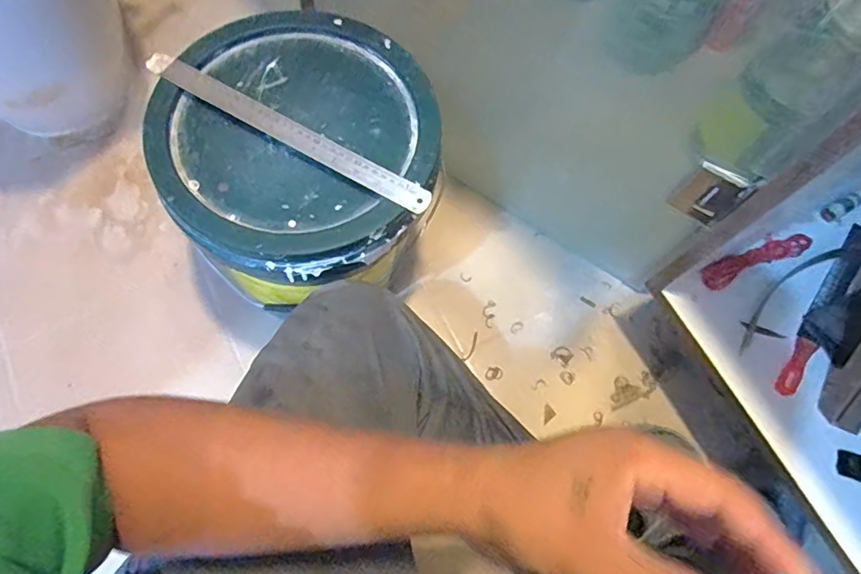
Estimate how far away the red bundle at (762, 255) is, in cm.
71.1
